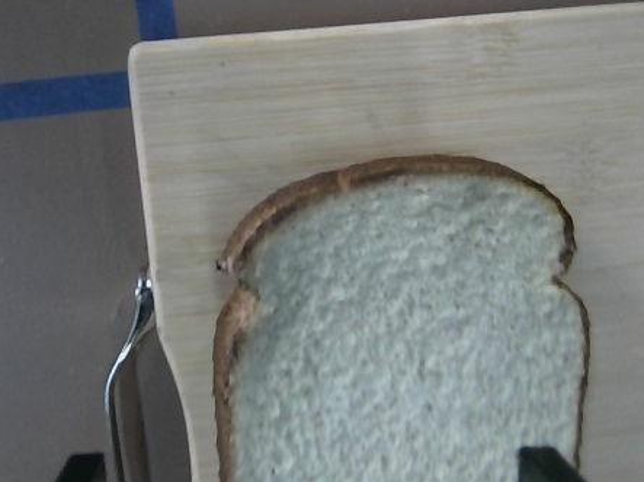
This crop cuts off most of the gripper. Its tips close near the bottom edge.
How far away is the bread from the hand's fingertips?
a. 20 mm
b. 96 mm
c. 44 mm
c. 44 mm
